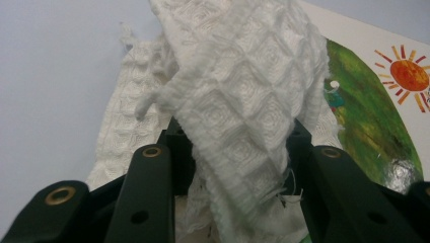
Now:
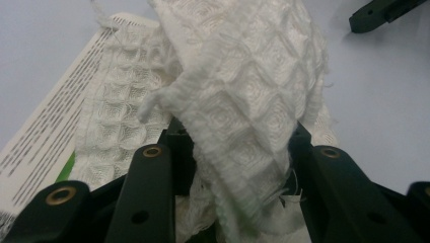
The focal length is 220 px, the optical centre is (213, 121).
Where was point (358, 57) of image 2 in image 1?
out of view
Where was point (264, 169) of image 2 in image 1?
moved
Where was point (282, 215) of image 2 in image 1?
moved
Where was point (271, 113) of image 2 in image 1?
moved
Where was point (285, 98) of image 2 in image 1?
moved
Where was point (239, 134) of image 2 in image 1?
moved
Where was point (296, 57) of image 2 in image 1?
moved
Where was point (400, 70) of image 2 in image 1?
out of view
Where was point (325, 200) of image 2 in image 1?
on the gripper
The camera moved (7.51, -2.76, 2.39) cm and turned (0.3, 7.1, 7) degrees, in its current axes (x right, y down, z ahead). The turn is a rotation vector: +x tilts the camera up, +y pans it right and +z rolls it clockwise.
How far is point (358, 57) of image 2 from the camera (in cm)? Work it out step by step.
Same point in image 1: out of view, so can't triangulate
Depth ≈ 15.6 cm
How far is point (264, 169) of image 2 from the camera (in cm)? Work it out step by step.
Same point in image 1: it moved, so can't triangulate
Depth ≈ 7.2 cm
